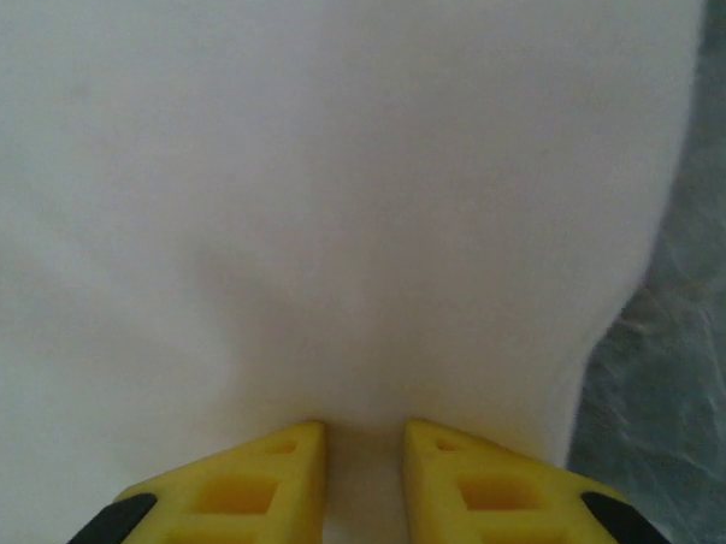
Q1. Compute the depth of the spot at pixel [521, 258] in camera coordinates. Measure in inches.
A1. Depth: 3 inches.

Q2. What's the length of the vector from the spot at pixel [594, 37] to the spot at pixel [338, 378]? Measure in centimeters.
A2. I'd say 8 centimeters.

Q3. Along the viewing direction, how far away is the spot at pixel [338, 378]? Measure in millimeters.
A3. About 93 millimeters from the camera.

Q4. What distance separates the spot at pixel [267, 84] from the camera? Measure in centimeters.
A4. The camera is 9 centimeters from the spot at pixel [267, 84].

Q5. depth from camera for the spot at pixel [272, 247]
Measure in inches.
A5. I'd estimate 4 inches.

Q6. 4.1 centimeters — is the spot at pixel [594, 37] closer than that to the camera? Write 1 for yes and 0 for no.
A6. 0

